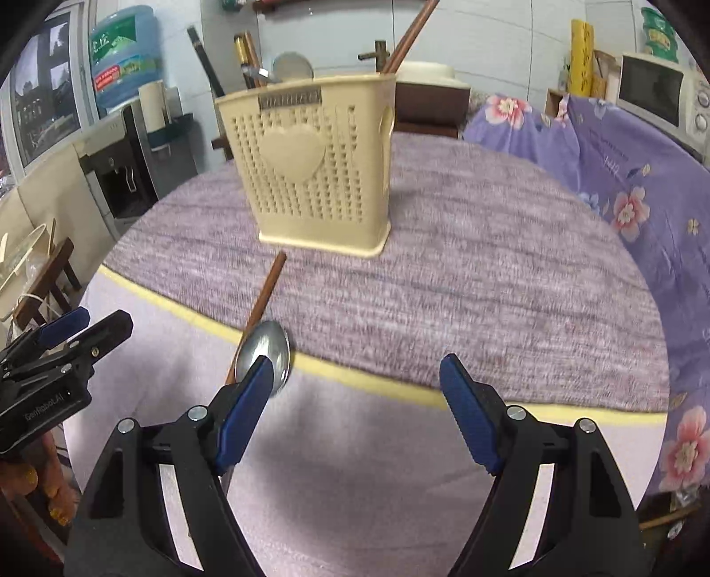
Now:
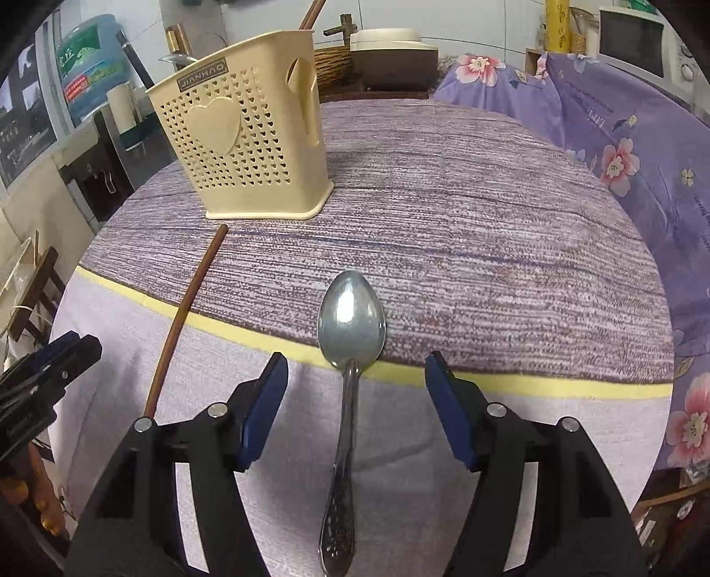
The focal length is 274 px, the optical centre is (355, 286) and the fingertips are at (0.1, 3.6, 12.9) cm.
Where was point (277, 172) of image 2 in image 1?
[351, 210]
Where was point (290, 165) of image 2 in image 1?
[367, 206]
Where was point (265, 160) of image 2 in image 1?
[341, 196]
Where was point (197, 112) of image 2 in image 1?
[275, 136]
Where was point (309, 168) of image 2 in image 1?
[380, 210]
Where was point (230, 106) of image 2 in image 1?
[315, 137]
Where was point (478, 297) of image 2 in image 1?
[523, 343]
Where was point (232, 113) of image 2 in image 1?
[316, 145]
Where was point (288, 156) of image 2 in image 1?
[366, 197]
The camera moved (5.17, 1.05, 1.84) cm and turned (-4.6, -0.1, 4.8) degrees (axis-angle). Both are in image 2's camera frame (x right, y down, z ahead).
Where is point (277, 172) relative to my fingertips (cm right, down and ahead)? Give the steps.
In image 1: (351, 210)
Lens distortion: too large to triangulate
Depth ≈ 19.7 cm
Right of the camera ≈ -6.2 cm
Down from the camera ≈ -9.0 cm
Offset = (right, down, depth) − fingertips = (-6.2, -9.0, 19.7) − (0.1, 3.6, 12.9) = (-6.3, -12.6, 6.8) cm
Between the fingers? no
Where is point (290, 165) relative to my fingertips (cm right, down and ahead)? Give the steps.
In image 1: (367, 206)
Lens distortion: too large to triangulate
Depth ≈ 18.7 cm
Right of the camera ≈ -4.9 cm
Down from the camera ≈ -9.1 cm
Offset = (right, down, depth) − fingertips = (-4.9, -9.1, 18.7) − (0.1, 3.6, 12.9) = (-5.0, -12.7, 5.8) cm
Between the fingers? no
